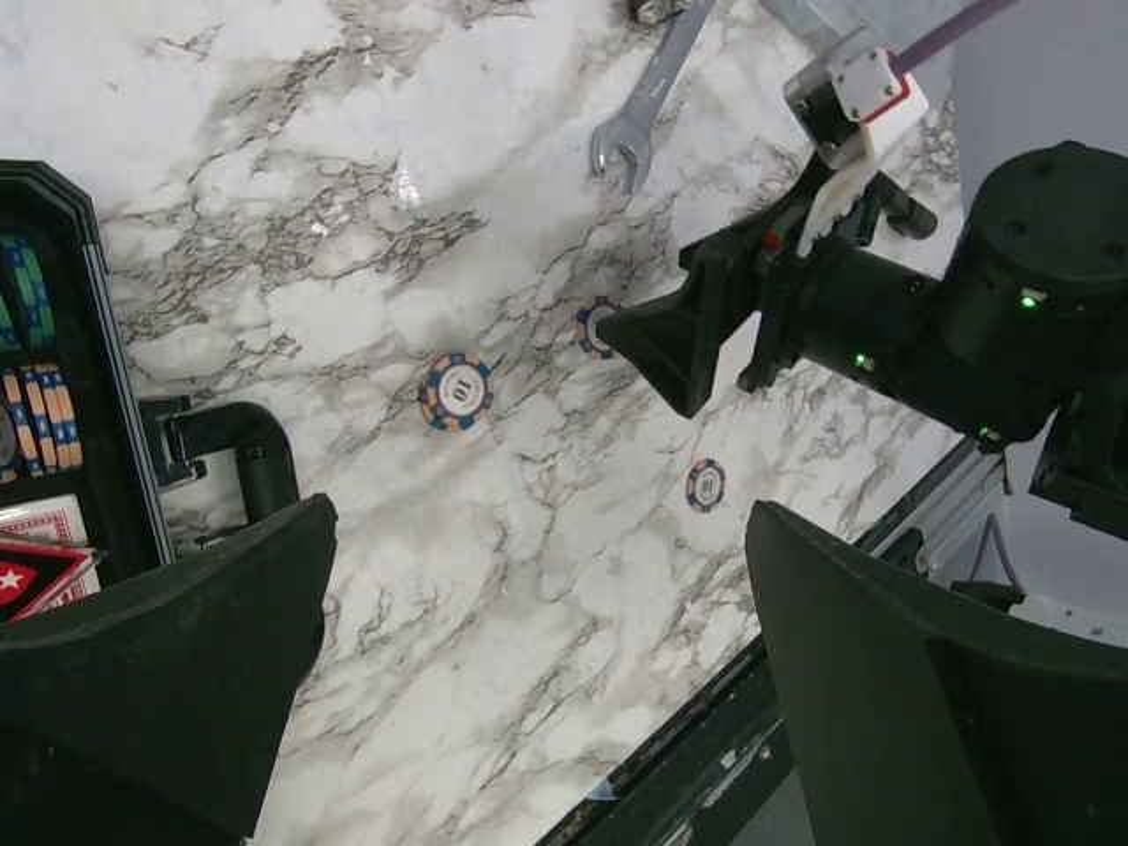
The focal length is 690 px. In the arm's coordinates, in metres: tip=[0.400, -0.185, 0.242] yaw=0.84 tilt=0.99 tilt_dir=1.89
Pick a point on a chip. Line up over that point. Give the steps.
Chip: at (455, 397)
Where the gripper would land: (282, 450)
Offset right in the picture ≈ 0.094 m
Offset up in the picture ≈ 0.022 m
Picture right, in the arm's axes = (cos(yaw), sin(yaw)) = (cos(0.84), sin(0.84)) = (0.667, 0.745)
Picture up, in the arm's axes = (-sin(yaw), cos(yaw)) = (-0.745, 0.667)
Move = offset right × picture right + offset up × picture up = 0.094 × (0.667, 0.745) + 0.022 × (-0.745, 0.667) = (0.046, 0.085) m
Target = tip + move = (0.400, -0.185) + (0.046, 0.085) = (0.446, -0.100) m
Distance to move = √(0.046² + 0.085²) = 0.097 m
Already lined up (within 0.02 m)? 0.097 ≥ 0.02, so no
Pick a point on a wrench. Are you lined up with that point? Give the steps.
Wrench: at (624, 133)
Where the gripper would land: (282, 450)
Offset right in the picture ≈ 0.207 m
Offset up in the picture ≈ 0.184 m
Picture right, in the arm's axes = (cos(yaw), sin(yaw)) = (cos(0.84), sin(0.84)) = (0.667, 0.745)
Picture up, in the arm's axes = (-sin(yaw), cos(yaw)) = (-0.745, 0.667)
Move = offset right × picture right + offset up × picture up = 0.207 × (0.667, 0.745) + 0.184 × (-0.745, 0.667) = (0.001, 0.277) m
Target = tip + move = (0.400, -0.185) + (0.001, 0.277) = (0.401, 0.092) m
Distance to move = √(0.001² + 0.277²) = 0.277 m
Lined up (within 0.02 m)? 0.277 ≥ 0.02, so no
